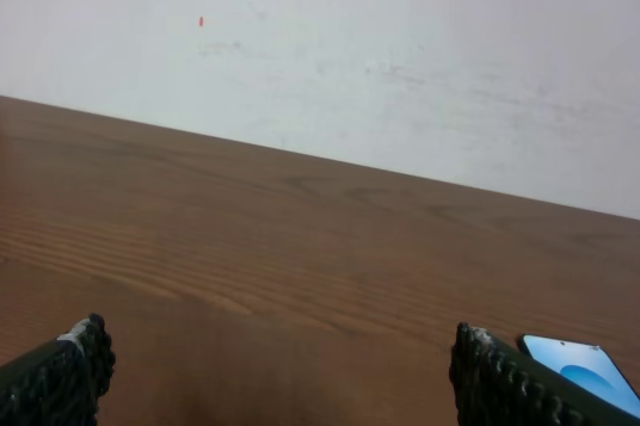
how far r the fingers from the phone

about 342mm

